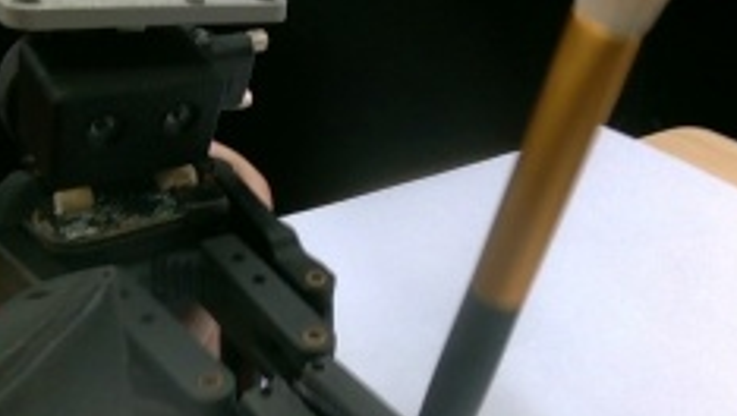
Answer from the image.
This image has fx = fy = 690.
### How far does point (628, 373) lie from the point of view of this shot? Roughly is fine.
About 34 cm

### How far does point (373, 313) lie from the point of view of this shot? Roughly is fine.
About 41 cm

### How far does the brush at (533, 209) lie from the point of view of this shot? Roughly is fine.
About 8 cm

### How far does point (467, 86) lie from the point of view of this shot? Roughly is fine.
About 89 cm

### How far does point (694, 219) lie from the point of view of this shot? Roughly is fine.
About 46 cm

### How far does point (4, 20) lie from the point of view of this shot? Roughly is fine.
About 13 cm

